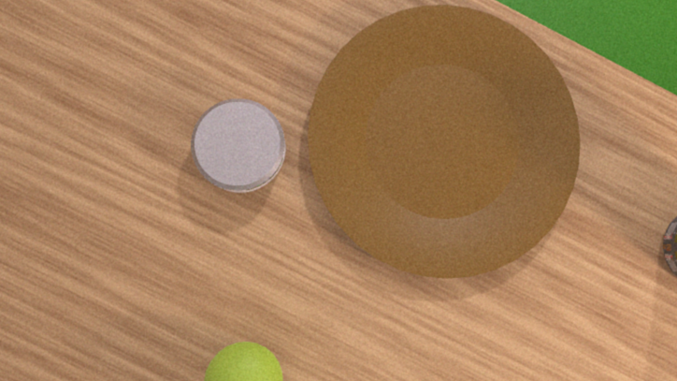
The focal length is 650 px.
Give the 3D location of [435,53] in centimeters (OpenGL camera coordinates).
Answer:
(9.6, 13.6, -63.4)

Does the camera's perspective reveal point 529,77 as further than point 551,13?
No

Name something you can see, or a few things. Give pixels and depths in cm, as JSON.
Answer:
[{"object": "can", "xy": [238, 145], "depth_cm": 58.9}, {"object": "plate", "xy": [443, 141], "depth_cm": 63.1}]

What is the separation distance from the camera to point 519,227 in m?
0.619

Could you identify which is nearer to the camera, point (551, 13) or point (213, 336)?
point (213, 336)

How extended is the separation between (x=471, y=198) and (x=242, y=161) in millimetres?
224

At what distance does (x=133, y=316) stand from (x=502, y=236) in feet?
1.166

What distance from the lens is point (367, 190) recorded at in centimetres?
61.9

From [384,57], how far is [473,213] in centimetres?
17.6

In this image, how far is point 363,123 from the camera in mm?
627

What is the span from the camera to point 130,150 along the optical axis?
2.028ft

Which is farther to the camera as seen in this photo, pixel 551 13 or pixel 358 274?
pixel 551 13

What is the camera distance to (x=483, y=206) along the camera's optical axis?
628mm

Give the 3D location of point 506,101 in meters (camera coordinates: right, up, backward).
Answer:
(0.168, 0.089, -0.638)

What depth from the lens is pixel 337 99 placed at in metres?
0.619

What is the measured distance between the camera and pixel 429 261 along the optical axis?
0.610 meters

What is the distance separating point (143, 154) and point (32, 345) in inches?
7.83

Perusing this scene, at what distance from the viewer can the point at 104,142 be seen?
0.617 metres
